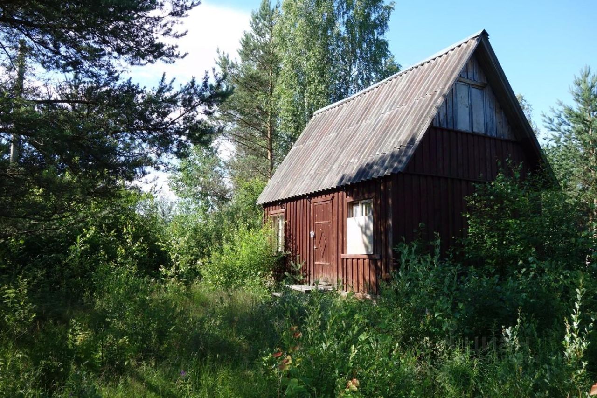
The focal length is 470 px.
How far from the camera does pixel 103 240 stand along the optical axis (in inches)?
505

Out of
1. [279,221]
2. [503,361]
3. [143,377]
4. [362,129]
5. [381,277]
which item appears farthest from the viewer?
[279,221]

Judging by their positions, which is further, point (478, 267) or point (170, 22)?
point (478, 267)

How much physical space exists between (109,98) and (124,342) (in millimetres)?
3959

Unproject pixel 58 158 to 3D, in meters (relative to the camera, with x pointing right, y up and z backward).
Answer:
(-3.64, 0.61, -7.11)

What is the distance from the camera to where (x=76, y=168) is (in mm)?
7234

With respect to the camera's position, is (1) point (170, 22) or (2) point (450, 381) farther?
(1) point (170, 22)

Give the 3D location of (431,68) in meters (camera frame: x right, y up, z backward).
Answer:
(3.34, 3.29, -11.83)

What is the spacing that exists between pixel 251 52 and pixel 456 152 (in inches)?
749

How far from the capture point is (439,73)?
11.2 meters

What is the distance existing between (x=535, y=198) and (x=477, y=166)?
2121mm

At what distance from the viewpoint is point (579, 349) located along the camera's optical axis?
4.21 metres

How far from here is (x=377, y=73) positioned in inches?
970

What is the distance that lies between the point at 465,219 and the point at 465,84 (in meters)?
3.31

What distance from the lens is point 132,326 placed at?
607 centimetres

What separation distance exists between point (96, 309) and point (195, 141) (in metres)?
3.21

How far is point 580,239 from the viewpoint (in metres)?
8.10

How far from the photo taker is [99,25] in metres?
7.32

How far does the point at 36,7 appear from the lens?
273 inches

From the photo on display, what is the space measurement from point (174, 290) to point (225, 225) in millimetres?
6428

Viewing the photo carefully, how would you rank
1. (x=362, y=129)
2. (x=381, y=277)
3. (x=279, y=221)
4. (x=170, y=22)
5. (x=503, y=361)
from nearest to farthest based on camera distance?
(x=503, y=361), (x=170, y=22), (x=381, y=277), (x=362, y=129), (x=279, y=221)

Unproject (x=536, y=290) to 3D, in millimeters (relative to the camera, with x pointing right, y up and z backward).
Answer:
(3226, -1238, -6363)

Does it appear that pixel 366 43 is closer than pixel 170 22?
No
